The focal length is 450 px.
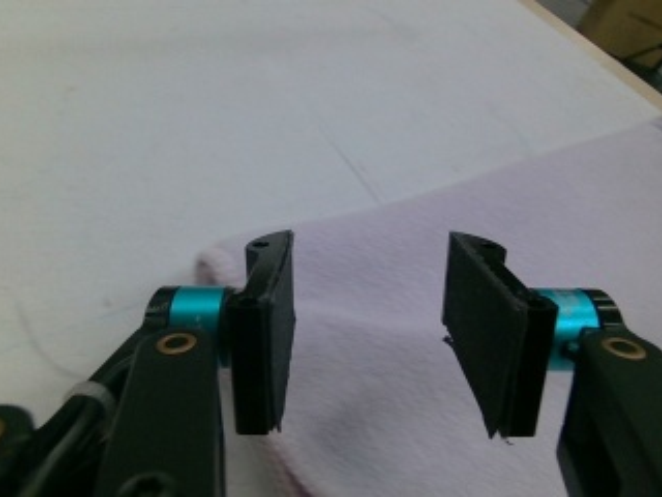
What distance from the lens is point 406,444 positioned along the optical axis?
0.476 ft

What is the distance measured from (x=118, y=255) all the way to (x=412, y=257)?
0.382 ft

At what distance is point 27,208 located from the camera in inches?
6.15

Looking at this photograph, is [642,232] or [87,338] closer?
[87,338]

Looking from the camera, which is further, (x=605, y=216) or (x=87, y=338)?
(x=605, y=216)

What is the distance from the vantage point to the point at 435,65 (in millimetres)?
312

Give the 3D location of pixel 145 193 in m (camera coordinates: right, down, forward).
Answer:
(-0.072, -0.022, 0.175)

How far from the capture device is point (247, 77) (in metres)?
0.240

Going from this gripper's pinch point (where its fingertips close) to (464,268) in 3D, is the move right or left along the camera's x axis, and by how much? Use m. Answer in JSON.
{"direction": "right", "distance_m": 0.020}

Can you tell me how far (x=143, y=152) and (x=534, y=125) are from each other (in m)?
0.248

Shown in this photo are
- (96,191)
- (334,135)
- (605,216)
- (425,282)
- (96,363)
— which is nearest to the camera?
(96,363)

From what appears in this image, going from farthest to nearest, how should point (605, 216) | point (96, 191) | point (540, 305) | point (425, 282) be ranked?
point (605, 216) → point (425, 282) → point (96, 191) → point (540, 305)

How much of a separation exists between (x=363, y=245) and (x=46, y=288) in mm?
116

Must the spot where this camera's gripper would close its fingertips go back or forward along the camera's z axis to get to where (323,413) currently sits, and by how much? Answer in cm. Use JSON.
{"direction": "forward", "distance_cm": 2.8}

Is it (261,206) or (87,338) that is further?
(261,206)

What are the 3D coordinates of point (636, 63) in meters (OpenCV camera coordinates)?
(1.601, -0.974, 2.352)

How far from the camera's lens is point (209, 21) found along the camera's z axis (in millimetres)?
263

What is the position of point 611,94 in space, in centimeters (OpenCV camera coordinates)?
(23.5, -12.9, 37.5)

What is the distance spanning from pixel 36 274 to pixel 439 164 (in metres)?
0.191

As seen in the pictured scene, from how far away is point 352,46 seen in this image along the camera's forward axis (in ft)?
0.967

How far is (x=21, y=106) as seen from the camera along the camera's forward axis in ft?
0.602

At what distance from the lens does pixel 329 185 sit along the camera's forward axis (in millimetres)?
207

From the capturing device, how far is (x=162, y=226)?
6.61 inches

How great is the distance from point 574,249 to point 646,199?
9.7cm

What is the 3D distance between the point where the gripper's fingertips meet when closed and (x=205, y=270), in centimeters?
7.2

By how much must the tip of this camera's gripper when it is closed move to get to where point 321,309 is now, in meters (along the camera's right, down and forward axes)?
(-0.012, 0.015, 0.052)

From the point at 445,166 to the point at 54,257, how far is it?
187mm
